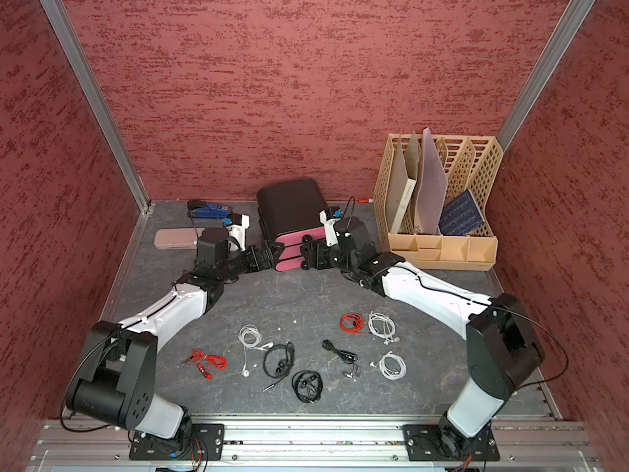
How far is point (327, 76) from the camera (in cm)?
90.4
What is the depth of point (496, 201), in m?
1.102
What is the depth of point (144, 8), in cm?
78.2
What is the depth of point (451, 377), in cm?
85.5
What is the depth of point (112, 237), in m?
1.064
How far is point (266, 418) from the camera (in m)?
0.810
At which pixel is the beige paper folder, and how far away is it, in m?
(407, 153), 1.053 m
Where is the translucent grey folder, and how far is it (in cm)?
(430, 196), 104.5 cm
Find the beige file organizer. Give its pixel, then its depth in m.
(431, 196), 1.040 m
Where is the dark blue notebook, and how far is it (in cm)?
(461, 215), 103.9 cm
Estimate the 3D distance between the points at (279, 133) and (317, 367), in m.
0.685
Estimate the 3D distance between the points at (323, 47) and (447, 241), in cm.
66.1
